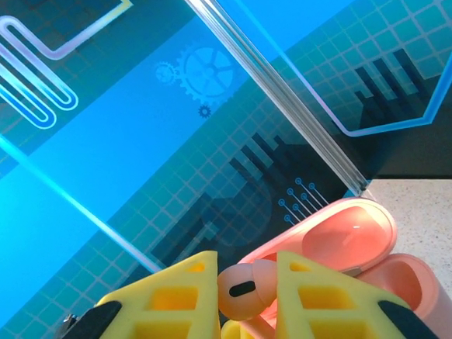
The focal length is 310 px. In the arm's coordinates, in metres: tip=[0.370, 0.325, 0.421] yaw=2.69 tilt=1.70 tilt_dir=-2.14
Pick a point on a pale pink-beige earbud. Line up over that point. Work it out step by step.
Pale pink-beige earbud: pixel (244, 288)
Where the gripper would land: (247, 268)
Gap right in the image ~ 0.000 m
Gap up in the image ~ -0.009 m
Image right, in the arm's axes = (cos(yaw), sin(yaw)) = (cos(2.69), sin(2.69)) = (-0.900, 0.436)
Image up, in the arm's axes = (-sin(yaw), cos(yaw)) = (-0.436, -0.900)
Move = gap right * image right + gap up * image up = 0.000 * (-0.900, 0.436) + (-0.009) * (-0.436, -0.900) = (0.004, 0.008) m
New position = tip + move = (0.370, 0.325) + (0.004, 0.008) = (0.374, 0.333) m
Length of the move = sqrt(0.004**2 + 0.008**2) = 0.009 m
Lined up to begin with (within 0.02 m)? 0.009 < 0.02, so yes
